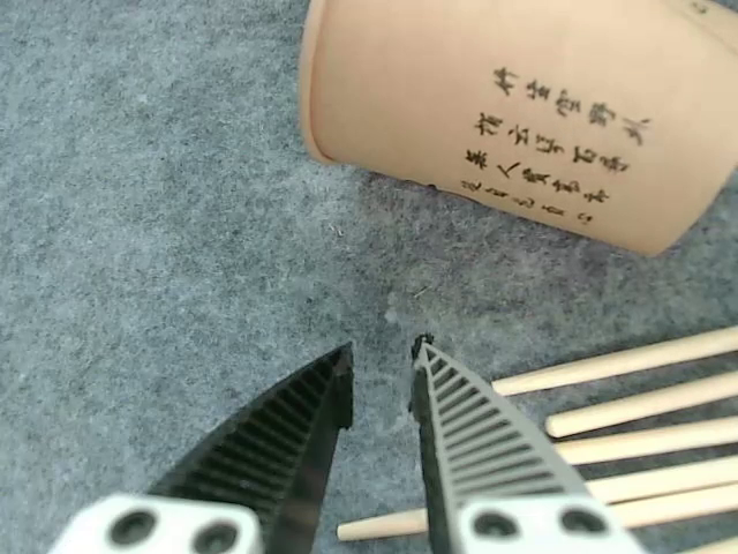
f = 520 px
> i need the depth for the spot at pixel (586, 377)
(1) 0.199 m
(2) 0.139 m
2
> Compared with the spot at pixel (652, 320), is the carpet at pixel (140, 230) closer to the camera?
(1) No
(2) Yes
1
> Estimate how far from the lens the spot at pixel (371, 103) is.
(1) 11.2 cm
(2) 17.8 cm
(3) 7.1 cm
1
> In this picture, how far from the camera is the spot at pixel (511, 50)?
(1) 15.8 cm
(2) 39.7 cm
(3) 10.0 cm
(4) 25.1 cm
3
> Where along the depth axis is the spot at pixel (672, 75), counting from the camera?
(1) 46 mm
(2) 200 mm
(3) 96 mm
3
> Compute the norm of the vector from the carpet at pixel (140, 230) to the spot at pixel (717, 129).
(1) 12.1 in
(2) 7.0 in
2
